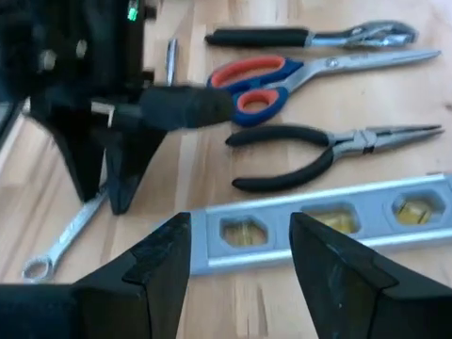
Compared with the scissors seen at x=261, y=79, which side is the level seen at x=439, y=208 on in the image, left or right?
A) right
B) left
A)

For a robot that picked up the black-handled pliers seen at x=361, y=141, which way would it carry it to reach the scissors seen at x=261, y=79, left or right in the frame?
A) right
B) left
B)

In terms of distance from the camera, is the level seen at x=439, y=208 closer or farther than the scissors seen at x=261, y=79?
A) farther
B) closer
B)

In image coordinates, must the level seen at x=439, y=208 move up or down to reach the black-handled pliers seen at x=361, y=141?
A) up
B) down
A)

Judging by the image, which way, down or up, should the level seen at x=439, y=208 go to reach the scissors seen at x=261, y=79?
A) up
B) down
A)

